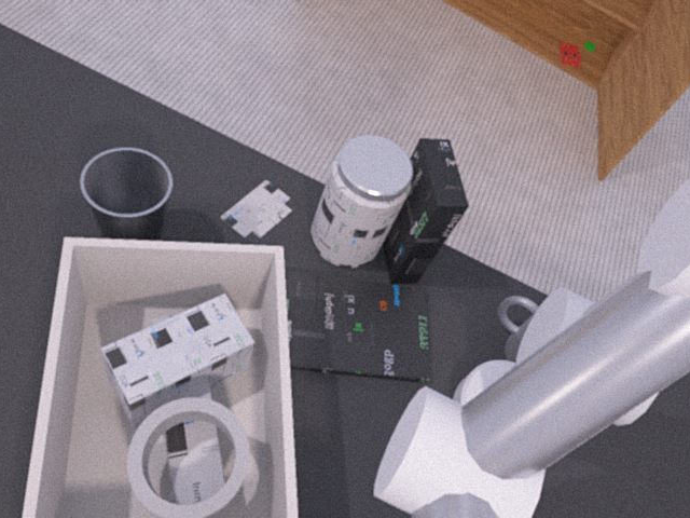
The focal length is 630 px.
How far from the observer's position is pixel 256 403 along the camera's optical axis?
663 mm

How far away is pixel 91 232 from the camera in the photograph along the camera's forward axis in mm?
723

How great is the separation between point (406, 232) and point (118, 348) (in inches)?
13.09

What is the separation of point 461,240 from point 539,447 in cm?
137.1

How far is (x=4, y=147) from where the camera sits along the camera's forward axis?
755 millimetres

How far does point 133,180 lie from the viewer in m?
0.69

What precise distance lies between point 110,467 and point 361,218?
0.35 meters

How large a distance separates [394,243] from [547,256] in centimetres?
117.1

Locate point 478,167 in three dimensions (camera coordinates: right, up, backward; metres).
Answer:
(0.412, 0.282, -1.930)

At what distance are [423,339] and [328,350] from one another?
116 mm

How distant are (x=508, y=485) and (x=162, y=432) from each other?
0.31 meters

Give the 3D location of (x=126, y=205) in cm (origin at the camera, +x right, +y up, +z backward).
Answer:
(-24.8, 6.1, -72.2)

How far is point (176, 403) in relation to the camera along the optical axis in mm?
548

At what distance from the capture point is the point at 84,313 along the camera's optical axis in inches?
26.07

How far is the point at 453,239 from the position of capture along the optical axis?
5.782 ft

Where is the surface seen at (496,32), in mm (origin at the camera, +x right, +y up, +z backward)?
(562, 837, -2311)

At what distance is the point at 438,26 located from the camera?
88.46 inches

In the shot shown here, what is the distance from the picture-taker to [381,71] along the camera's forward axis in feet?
6.73
